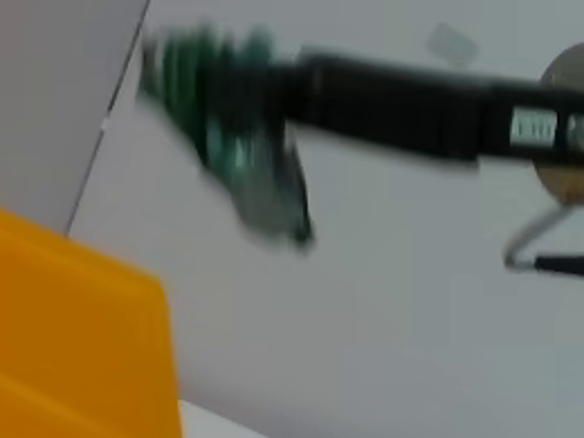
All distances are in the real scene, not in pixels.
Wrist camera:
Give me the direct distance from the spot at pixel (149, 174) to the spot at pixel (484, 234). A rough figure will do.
22 cm
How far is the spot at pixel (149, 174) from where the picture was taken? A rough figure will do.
87 cm
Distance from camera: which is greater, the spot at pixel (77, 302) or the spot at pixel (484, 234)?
The spot at pixel (484, 234)
